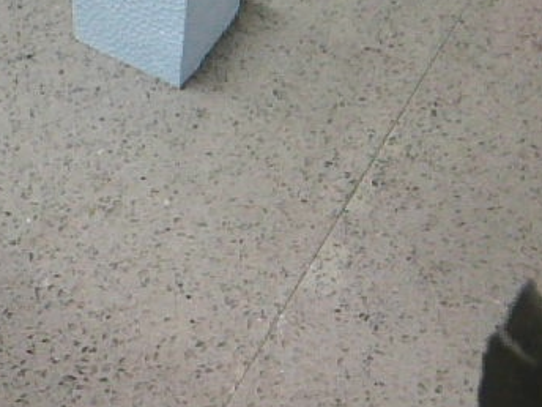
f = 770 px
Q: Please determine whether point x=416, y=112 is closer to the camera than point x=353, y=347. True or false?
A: false
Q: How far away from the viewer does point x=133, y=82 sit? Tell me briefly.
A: It's 36.3 centimeters away.
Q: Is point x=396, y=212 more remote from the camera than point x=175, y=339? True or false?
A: true
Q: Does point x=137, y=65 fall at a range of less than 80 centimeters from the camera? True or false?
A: true
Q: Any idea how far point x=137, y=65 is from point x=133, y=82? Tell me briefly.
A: Best guess: 0.9 centimeters.
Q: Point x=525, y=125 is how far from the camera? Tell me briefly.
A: Approximately 38.5 centimeters.
